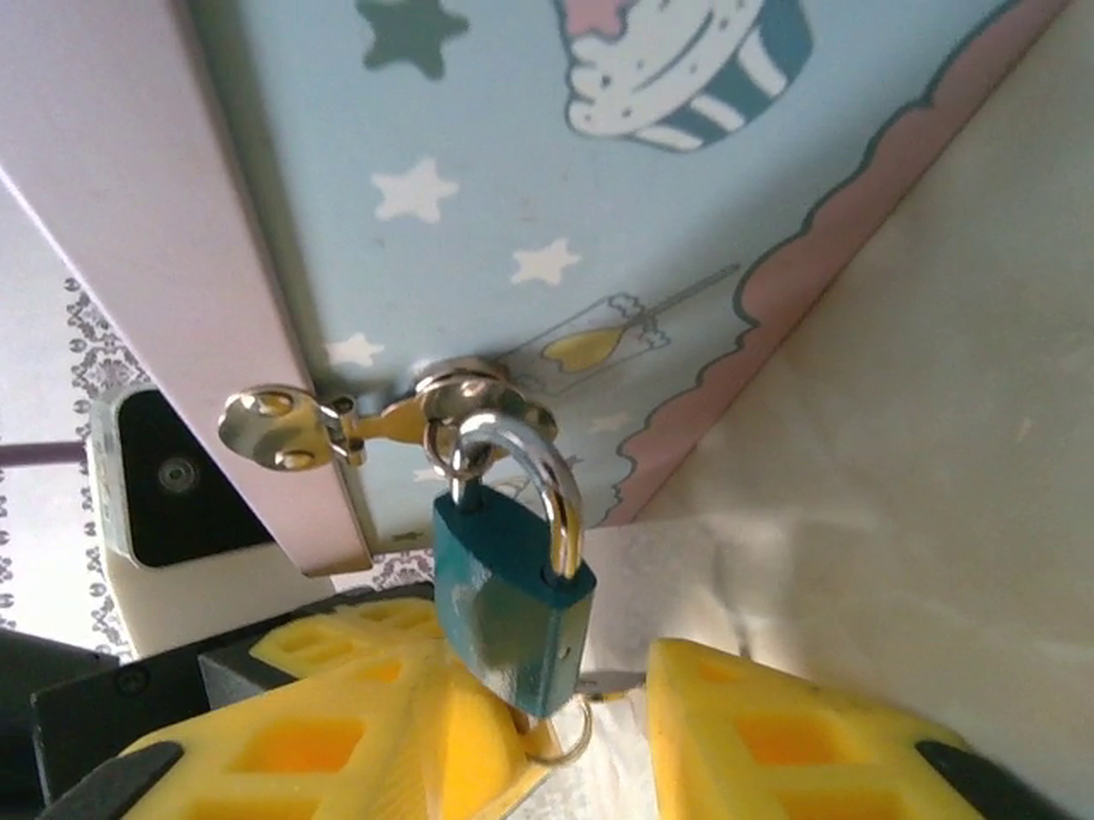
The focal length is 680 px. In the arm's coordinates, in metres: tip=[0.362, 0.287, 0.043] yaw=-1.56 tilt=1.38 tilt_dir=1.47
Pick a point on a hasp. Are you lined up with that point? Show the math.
Hasp: at (282, 427)
Where the gripper would land if lowered straight down: (768, 640)
Gap right in the image ≈ -0.002 m
Gap up in the image ≈ 0.038 m
Image right, in the arm's axes = (cos(yaw), sin(yaw)) = (cos(-1.56), sin(-1.56)) = (0.011, -1.000)
Image up, in the arm's axes = (-sin(yaw), cos(yaw)) = (1.000, 0.011)
Move = gap right × image right + gap up × image up = -0.002 × (0.011, -1.000) + 0.038 × (1.000, 0.011) = (0.038, 0.002) m
Target = tip + move = (0.362, 0.287) + (0.038, 0.002) = (0.400, 0.289) m
Distance to move = √(0.038² + 0.002²) = 0.038 m
Lined up (within 0.02 m)? 0.038 ≥ 0.02, so no
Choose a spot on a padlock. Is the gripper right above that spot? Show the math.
Padlock: at (510, 607)
Where the gripper would land if lowered straight down: (768, 640)
Gap right in the image ≈ 0.005 m (measured in the arm's xy plane; from this camera angle, the point appears left of the landing spot)
Gap up in the image ≈ 0.015 m
Image right, in the arm's axes = (cos(yaw), sin(yaw)) = (cos(-1.56), sin(-1.56)) = (0.011, -1.000)
Image up, in the arm's axes = (-sin(yaw), cos(yaw)) = (1.000, 0.011)
Move = gap right × image right + gap up × image up = 0.005 × (0.011, -1.000) + 0.015 × (1.000, 0.011) = (0.015, -0.005) m
Target = tip + move = (0.362, 0.287) + (0.015, -0.005) = (0.377, 0.282) m
Distance to move = √(0.015² + (-0.005)²) = 0.016 m
Lined up (within 0.02 m)? 0.016 < 0.02, so yes
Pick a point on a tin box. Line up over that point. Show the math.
Tin box: at (684, 222)
Where the gripper would land if lowered straight down: (768, 640)
Gap right in the image ≈ 0.015 m (measured in the arm's xy plane; from this camera angle, the point appears left of the landing spot)
Gap up in the image ≈ 0.061 m
Image right, in the arm's axes = (cos(yaw), sin(yaw)) = (cos(-1.56), sin(-1.56)) = (0.011, -1.000)
Image up, in the arm's axes = (-sin(yaw), cos(yaw)) = (1.000, 0.011)
Move = gap right × image right + gap up × image up = 0.015 × (0.011, -1.000) + 0.061 × (1.000, 0.011) = (0.061, -0.014) m
Target = tip + move = (0.362, 0.287) + (0.061, -0.014) = (0.423, 0.273) m
Distance to move = √(0.061² + (-0.014)²) = 0.063 m
Lined up to begin with (within 0.02 m)? 0.063 ≥ 0.02, so no
